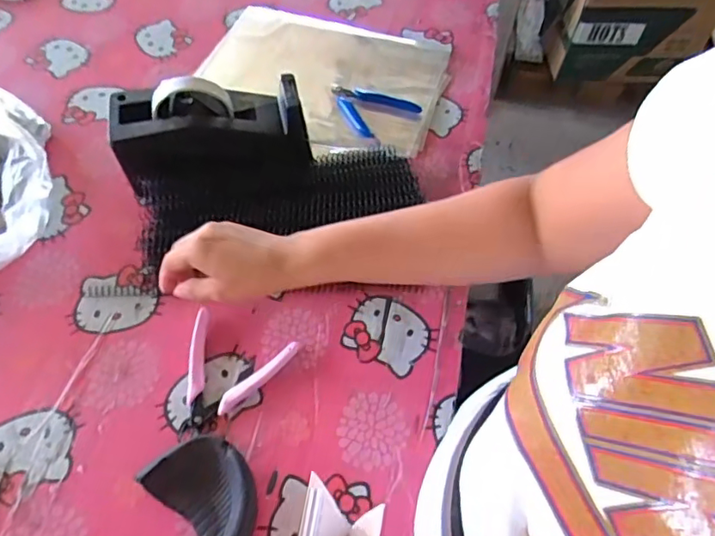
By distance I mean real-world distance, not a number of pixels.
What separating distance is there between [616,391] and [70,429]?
444 mm

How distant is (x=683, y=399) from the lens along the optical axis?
20.9 cm

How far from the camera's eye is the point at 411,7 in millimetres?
802

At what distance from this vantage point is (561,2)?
1.79m

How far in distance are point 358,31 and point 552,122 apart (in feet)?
4.31

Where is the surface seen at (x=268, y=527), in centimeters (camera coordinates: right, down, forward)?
(-7.1, 20.9, 43.8)

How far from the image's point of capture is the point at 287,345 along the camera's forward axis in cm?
51.8

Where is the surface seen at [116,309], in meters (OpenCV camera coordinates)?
(-0.237, 0.041, 0.536)

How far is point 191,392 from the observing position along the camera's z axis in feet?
1.60

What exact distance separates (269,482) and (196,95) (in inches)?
14.71

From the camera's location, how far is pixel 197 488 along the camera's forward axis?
43.4 cm

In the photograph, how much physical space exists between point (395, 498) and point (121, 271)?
1.148 feet

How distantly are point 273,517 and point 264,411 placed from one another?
8.8cm

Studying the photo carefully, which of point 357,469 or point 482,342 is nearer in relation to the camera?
point 357,469

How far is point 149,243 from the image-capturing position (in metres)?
0.55

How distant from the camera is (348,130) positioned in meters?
0.67

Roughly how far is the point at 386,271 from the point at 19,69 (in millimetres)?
634

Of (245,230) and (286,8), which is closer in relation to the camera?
(245,230)

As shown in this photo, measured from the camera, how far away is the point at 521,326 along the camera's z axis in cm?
120.5

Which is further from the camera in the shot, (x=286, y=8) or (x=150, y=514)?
(x=286, y=8)

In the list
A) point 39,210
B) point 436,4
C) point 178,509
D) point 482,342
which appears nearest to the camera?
point 178,509

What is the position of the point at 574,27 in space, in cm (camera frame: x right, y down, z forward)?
(64.9, -71.8, 162.9)

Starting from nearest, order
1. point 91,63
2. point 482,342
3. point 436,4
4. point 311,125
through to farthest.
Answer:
point 311,125 → point 91,63 → point 436,4 → point 482,342
